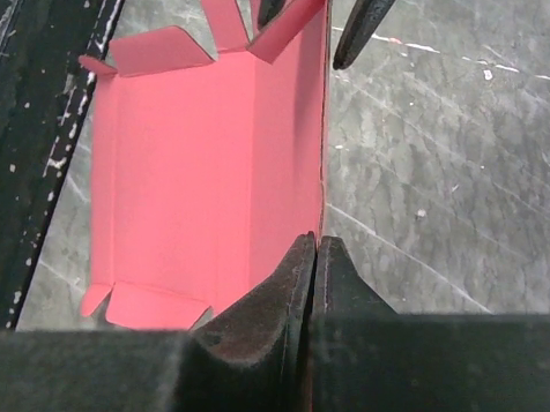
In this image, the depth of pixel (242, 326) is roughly 84 mm.
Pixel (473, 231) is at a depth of 314 mm.
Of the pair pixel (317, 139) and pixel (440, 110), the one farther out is pixel (440, 110).
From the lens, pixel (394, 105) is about 330 mm away.
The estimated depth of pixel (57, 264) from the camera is 319 mm.
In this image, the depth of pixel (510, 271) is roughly 309 mm.
